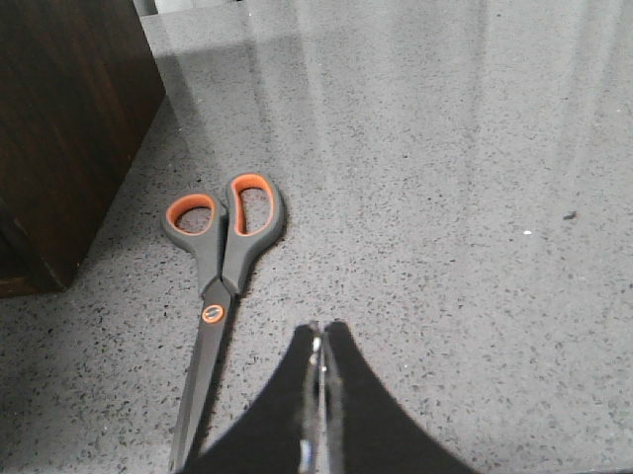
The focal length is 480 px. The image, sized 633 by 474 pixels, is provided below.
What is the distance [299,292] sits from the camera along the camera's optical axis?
0.857ft

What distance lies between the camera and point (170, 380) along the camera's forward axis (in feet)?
0.758

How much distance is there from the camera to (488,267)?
0.256 meters

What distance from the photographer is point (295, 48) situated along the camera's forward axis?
519 millimetres

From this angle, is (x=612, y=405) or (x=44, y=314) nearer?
(x=612, y=405)

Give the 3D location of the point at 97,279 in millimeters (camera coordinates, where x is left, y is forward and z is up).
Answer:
(133, 290, -32)

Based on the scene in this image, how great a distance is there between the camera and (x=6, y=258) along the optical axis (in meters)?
0.266

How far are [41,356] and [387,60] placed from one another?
37.4 cm

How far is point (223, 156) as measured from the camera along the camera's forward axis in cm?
37.6

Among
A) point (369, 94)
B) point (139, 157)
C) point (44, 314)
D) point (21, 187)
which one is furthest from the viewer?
point (369, 94)

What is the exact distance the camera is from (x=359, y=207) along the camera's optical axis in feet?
1.008

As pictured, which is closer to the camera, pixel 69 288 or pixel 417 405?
pixel 417 405

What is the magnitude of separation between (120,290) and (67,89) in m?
0.131

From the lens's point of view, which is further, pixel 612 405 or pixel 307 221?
pixel 307 221

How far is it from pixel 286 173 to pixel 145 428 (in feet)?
0.628

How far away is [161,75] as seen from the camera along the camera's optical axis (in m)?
0.512

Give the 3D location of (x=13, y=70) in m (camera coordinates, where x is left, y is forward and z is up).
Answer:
(0.161, 0.256, 0.082)

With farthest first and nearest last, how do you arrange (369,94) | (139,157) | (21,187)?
(369,94) > (139,157) > (21,187)

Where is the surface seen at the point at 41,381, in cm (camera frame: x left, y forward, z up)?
(13.8, 24.1, -7.6)

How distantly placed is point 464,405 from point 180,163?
27.1cm

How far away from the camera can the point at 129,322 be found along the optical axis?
262 millimetres

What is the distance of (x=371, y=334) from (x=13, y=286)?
207 millimetres

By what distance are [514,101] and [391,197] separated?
0.146 metres
